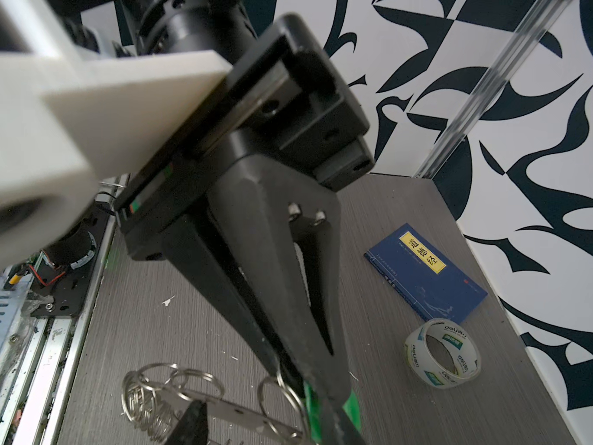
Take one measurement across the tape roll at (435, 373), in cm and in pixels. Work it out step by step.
Actual size: about 9.8 cm
Opposite edges: (417, 374), (468, 336)
Apparent size = sqrt((468 - 417)^2 + (374 - 336)^2) = 64 px
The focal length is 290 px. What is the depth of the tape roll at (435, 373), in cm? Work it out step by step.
Depth = focal length * actual size / apparent size = 290 * 9.8 / 64 = 44.4 cm
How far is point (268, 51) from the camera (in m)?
0.082
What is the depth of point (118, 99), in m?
0.062
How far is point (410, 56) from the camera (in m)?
0.574
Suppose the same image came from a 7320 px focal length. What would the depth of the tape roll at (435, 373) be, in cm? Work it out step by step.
Depth = focal length * actual size / apparent size = 7320 * 9.8 / 64 = 1120.9 cm
